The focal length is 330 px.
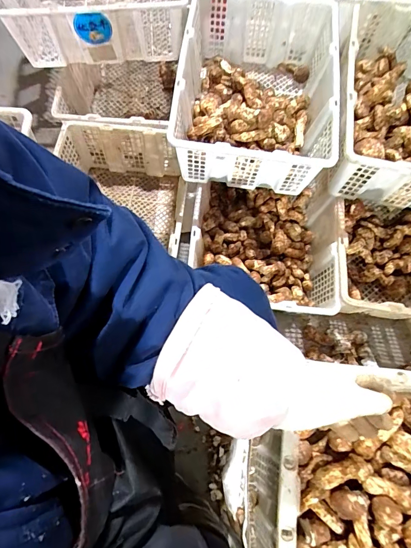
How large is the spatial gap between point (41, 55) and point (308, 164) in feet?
2.700

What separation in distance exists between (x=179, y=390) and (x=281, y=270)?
0.575 meters

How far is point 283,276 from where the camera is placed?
0.846 m

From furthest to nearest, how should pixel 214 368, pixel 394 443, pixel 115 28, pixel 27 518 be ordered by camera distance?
1. pixel 115 28
2. pixel 394 443
3. pixel 214 368
4. pixel 27 518

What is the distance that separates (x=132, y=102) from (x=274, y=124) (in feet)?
1.778

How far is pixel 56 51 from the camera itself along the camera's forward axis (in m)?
0.909

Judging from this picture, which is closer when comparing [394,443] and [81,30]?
[394,443]

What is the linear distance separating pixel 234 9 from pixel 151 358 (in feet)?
2.981

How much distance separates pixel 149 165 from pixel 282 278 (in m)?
0.515

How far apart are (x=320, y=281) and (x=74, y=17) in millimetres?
902

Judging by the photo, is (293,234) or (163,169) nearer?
(293,234)

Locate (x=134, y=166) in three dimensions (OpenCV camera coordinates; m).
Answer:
(-0.218, -0.328, 1.021)

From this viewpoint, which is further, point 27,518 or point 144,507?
point 144,507

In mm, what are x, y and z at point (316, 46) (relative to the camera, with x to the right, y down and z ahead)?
(290, -595, 887)

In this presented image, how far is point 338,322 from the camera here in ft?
2.965

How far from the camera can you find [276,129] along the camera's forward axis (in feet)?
2.681

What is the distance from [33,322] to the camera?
0.608 feet

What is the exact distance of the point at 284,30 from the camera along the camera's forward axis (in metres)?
0.875

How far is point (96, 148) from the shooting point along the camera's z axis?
97.7cm

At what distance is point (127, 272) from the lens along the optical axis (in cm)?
28.6

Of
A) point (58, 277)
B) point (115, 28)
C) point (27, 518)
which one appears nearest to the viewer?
point (27, 518)

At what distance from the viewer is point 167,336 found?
30.3cm

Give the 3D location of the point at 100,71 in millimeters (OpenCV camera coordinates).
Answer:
(-345, -667, 1098)
